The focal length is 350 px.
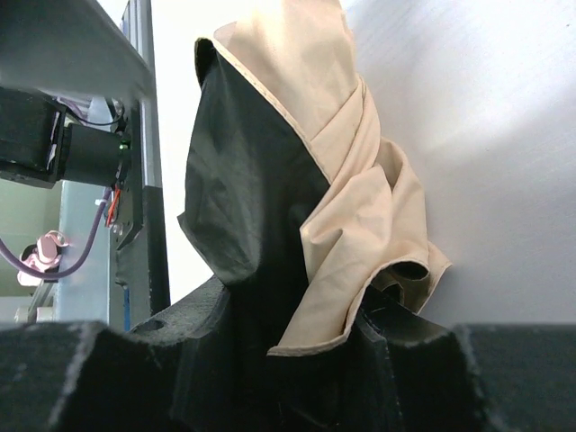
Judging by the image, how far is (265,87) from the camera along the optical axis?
0.112 metres

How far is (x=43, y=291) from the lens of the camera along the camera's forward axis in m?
0.803

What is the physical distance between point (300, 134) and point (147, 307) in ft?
0.937

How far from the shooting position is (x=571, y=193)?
4.10 inches

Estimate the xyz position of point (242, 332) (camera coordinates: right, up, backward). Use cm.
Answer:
(-1.4, -3.8, -10.7)

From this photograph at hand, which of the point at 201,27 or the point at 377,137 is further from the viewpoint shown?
the point at 201,27

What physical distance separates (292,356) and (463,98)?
0.112m

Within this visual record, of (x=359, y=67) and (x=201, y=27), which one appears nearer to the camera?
(x=359, y=67)

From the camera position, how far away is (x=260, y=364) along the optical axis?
4.29 inches

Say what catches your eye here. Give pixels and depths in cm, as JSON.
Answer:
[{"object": "fabric", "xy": [342, 180], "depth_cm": 11.5}]

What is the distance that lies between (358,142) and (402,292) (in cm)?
6.1

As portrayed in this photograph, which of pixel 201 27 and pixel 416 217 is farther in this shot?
pixel 201 27

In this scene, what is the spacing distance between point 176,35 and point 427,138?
0.323 meters

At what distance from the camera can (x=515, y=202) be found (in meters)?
0.115

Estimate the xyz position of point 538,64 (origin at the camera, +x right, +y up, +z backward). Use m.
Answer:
(0.084, 0.048, -0.115)

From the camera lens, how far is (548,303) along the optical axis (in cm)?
10.5

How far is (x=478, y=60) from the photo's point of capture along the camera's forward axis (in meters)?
0.130

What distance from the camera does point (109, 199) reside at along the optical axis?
0.486 metres
